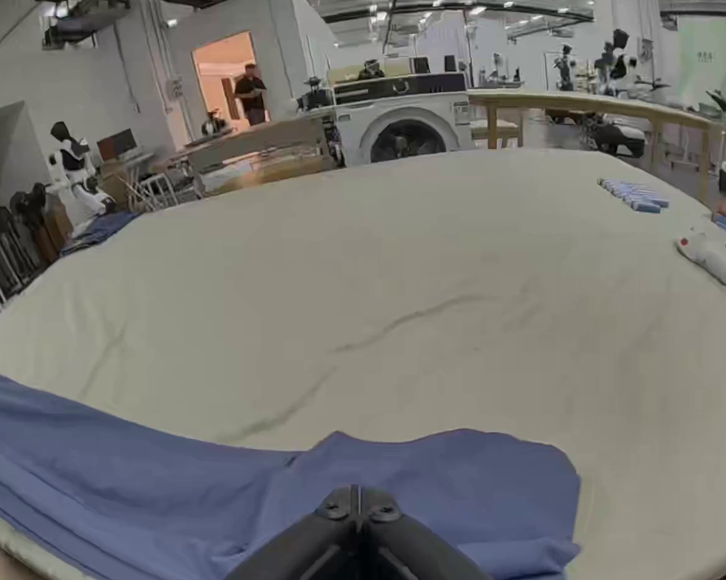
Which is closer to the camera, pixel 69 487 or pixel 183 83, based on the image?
pixel 69 487

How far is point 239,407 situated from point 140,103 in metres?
6.657

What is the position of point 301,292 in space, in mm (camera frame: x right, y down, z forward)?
(-79, 3, 451)

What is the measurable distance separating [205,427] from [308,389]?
0.102m

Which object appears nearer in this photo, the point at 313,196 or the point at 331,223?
the point at 331,223

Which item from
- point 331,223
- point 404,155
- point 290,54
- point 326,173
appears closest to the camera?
point 331,223

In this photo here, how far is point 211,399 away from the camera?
310mm

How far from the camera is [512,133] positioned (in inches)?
94.33

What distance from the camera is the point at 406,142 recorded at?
5.002 feet

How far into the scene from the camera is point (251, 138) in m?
1.549

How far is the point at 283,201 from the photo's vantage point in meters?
0.860

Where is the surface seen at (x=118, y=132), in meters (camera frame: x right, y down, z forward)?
(-3.990, -2.757, 4.591)

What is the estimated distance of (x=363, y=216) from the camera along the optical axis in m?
0.662

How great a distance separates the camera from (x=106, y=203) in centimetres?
313.3

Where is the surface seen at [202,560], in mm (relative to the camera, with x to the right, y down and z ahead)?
(-104, 169, 163)

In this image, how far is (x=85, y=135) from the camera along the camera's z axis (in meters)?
3.935

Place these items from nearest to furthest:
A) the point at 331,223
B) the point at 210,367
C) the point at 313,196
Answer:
the point at 210,367 < the point at 331,223 < the point at 313,196

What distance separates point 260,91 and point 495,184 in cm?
618.8

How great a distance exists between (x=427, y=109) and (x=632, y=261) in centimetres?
125.6

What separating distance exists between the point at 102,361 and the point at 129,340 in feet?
0.165

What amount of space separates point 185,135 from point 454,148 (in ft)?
19.004

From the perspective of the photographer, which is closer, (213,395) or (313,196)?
(213,395)

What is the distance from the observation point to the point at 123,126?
469.2cm
